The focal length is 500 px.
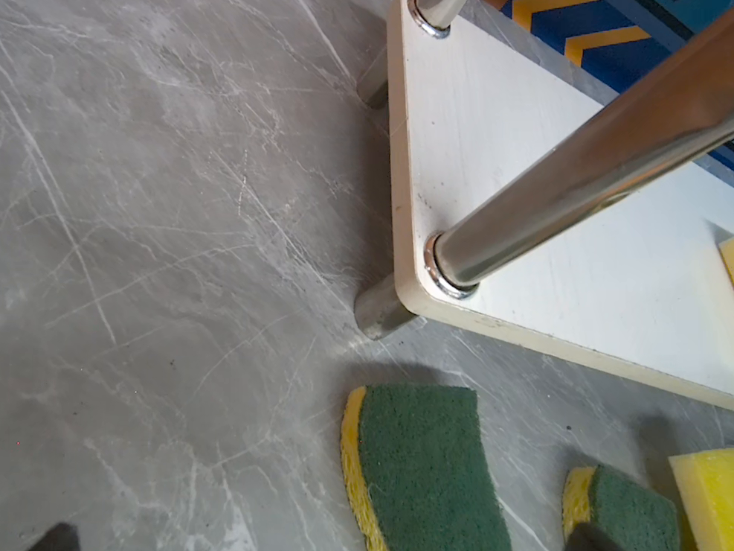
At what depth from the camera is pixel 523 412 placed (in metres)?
0.312

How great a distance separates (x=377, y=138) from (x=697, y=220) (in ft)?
0.844

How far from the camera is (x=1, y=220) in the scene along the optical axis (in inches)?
7.48

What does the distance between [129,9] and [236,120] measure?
0.081 meters

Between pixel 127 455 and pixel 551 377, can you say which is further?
pixel 551 377

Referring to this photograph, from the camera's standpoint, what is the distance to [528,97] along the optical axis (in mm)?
332

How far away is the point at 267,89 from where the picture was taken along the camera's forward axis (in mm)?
299

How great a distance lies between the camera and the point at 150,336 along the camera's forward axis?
0.205 m

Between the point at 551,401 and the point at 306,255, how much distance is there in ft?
0.602

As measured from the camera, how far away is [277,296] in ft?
0.813

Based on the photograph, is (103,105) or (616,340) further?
(616,340)

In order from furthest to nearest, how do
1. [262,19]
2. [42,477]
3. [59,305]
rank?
[262,19]
[59,305]
[42,477]

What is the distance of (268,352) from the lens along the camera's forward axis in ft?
0.766

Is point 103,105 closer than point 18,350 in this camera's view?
No

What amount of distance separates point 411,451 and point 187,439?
9.7 cm

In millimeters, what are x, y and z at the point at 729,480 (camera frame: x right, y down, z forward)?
(228, 121, 340)

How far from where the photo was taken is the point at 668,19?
1.872 ft

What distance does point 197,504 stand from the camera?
0.630 ft

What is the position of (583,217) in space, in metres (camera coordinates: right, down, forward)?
(0.073, -0.019, 0.178)

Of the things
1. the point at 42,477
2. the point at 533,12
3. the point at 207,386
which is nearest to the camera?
the point at 42,477

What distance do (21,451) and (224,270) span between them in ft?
0.346

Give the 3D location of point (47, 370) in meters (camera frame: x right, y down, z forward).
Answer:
(-0.121, 0.033, 0.180)

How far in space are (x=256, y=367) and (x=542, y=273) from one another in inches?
5.89
